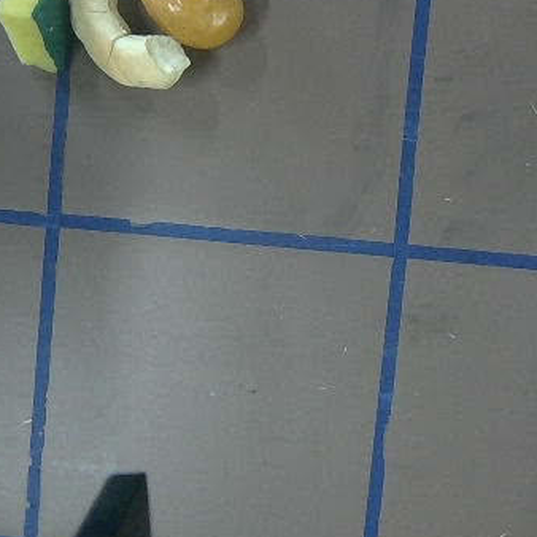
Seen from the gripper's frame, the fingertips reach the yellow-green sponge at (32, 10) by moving 188 millimeters left, 156 millimeters up and 311 millimeters forward.
